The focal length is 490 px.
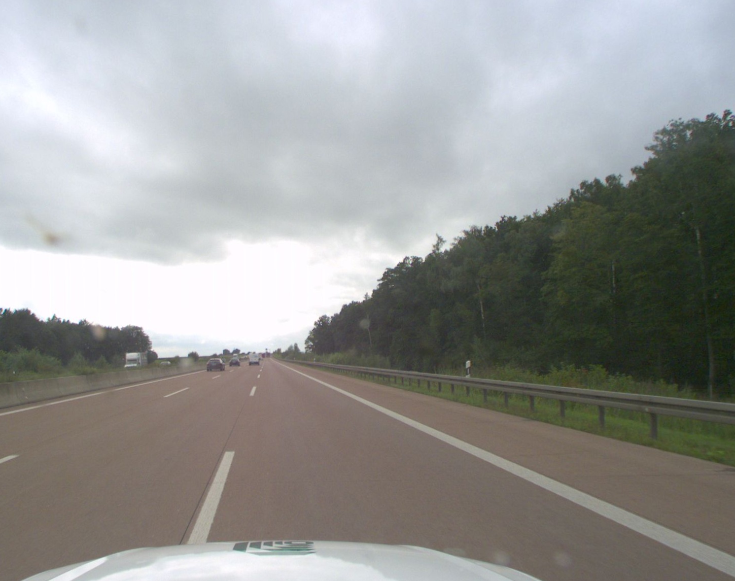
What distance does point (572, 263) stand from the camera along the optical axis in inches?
2274

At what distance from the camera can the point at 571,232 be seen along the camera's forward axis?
59.2 m

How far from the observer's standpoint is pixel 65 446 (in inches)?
294

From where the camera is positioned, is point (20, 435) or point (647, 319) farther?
point (647, 319)

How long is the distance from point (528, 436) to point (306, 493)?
18.2 ft

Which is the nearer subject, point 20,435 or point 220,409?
point 20,435

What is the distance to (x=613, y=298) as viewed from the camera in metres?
57.5

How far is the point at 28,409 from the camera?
13.3m

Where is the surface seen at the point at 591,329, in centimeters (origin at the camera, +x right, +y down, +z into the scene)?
(2260, 454, 5808)

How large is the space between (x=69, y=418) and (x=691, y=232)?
57741 millimetres

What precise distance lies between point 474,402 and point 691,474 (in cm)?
881

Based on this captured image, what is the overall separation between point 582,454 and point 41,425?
10941 mm

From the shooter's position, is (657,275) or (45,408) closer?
(45,408)

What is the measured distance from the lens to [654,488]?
5970 millimetres

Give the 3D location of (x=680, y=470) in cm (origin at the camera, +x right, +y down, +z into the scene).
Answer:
(384, 231, 697)

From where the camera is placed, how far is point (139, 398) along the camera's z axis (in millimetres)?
17640

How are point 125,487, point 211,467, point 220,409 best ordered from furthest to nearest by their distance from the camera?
point 220,409 > point 211,467 > point 125,487

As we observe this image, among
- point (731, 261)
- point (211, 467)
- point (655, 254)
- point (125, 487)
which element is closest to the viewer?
point (125, 487)

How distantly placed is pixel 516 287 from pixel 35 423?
71538 mm

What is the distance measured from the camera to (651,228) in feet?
180

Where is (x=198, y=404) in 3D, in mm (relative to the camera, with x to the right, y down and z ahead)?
(-5649, 3673, 15150)

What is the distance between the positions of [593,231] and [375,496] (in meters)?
59.6

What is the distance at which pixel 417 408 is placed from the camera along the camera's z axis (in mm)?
14271
